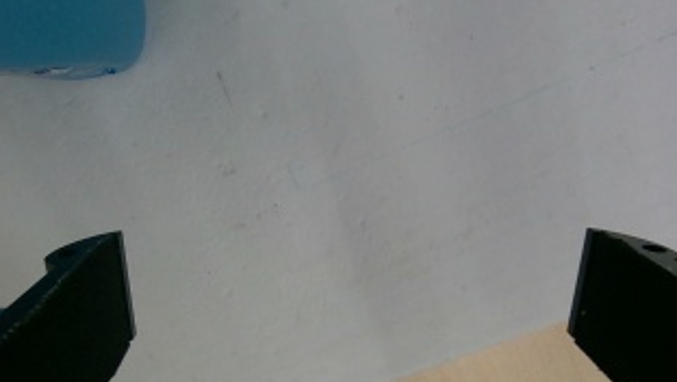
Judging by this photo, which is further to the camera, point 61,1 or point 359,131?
point 359,131

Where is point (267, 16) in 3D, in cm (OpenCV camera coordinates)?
(-3.2, -7.7, 21.1)

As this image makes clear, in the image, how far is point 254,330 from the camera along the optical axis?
250mm

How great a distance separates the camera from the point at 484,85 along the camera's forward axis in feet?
0.747

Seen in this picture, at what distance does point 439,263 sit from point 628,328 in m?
0.161

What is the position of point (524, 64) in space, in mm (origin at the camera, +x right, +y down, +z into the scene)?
(84, -58, 227)

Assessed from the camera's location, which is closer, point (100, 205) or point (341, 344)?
point (100, 205)

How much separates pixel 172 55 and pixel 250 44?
0.036 metres

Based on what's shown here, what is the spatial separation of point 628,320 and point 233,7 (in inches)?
7.39

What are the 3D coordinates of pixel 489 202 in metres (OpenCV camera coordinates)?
(0.075, 0.006, 0.242)

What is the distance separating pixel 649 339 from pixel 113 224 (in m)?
0.220

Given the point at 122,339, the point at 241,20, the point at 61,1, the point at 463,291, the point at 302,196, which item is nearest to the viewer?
the point at 122,339

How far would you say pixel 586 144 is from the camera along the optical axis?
0.784ft

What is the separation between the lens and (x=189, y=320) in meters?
0.244

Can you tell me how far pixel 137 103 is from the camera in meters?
0.215

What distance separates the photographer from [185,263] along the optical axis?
23.6 centimetres

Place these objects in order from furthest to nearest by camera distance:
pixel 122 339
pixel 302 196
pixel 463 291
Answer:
pixel 463 291, pixel 302 196, pixel 122 339

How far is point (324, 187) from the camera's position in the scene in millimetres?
233

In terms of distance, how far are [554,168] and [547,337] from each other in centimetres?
10.9

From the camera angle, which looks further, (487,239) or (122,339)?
(487,239)

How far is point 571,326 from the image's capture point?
10.8 centimetres

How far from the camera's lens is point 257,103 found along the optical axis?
22.0 cm

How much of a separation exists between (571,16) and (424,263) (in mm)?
132
